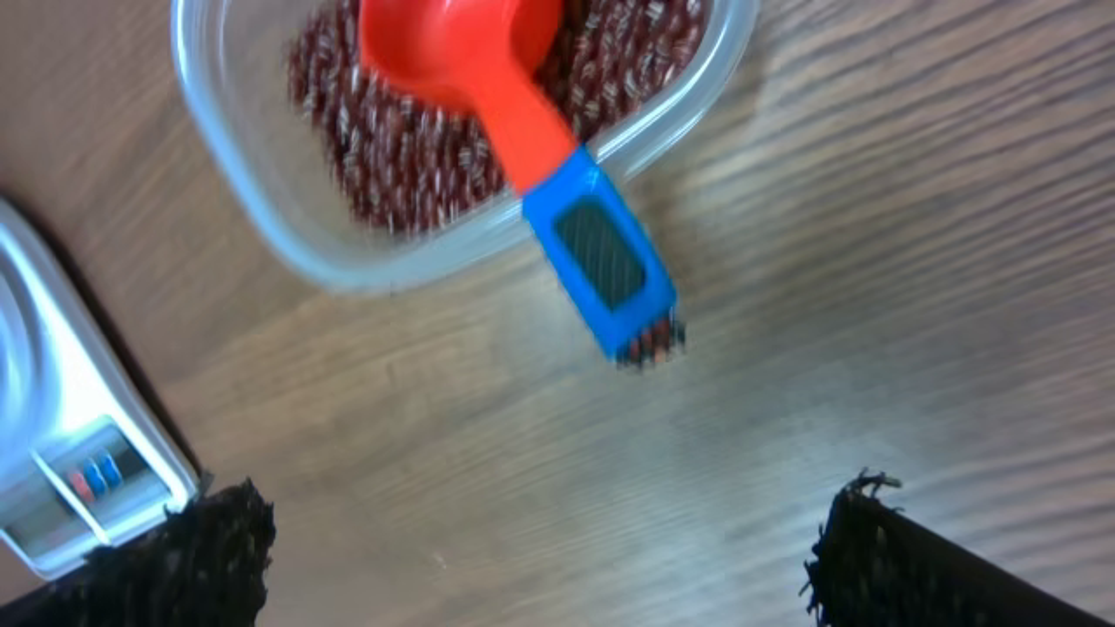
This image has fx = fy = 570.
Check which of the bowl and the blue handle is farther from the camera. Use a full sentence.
Of the bowl and the blue handle, the one with the larger depth is the bowl.
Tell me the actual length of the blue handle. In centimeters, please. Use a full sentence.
Lengthwise, the blue handle comes in at around 4.4 centimeters.
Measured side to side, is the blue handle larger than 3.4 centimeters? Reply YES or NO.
NO
